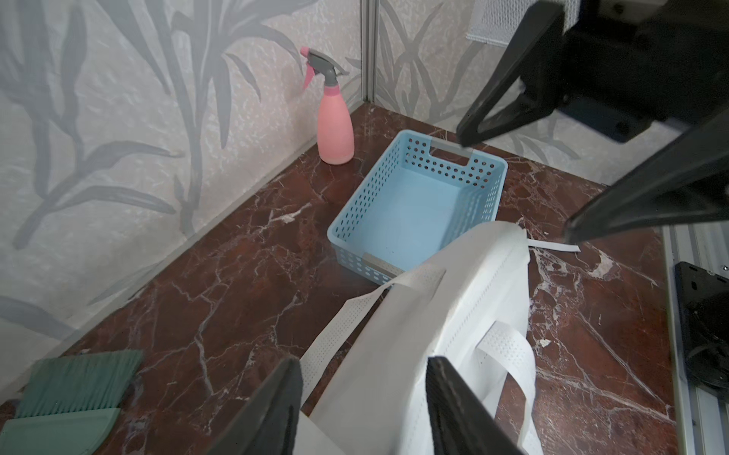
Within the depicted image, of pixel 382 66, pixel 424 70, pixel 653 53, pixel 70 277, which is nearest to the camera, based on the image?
pixel 653 53

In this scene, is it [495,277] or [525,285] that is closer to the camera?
[495,277]

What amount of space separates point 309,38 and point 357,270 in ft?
1.58

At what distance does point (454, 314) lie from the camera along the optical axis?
155 mm

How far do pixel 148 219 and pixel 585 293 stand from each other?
2.338 ft

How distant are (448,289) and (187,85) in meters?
0.46

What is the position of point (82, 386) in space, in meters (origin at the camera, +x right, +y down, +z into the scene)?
(-0.352, 0.186, 0.316)

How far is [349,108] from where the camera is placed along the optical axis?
74.1cm

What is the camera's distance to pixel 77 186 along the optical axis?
1.073ft

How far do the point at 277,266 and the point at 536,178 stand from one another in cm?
57.0

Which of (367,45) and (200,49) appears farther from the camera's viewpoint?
(367,45)

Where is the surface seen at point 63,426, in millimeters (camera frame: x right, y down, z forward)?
(-350, 217, 295)

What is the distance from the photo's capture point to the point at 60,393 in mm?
313

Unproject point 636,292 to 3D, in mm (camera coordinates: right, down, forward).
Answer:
(434, 96, 409)

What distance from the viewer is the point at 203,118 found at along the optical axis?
1.407ft

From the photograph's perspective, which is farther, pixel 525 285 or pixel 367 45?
pixel 367 45

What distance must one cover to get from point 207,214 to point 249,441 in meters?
0.53

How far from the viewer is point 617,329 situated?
37.4 centimetres

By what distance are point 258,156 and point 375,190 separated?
270mm

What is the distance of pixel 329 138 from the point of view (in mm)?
543

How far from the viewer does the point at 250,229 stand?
1.564 feet

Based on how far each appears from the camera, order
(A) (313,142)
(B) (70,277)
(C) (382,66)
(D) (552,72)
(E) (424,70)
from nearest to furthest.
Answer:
1. (D) (552,72)
2. (B) (70,277)
3. (A) (313,142)
4. (E) (424,70)
5. (C) (382,66)

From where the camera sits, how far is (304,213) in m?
0.50
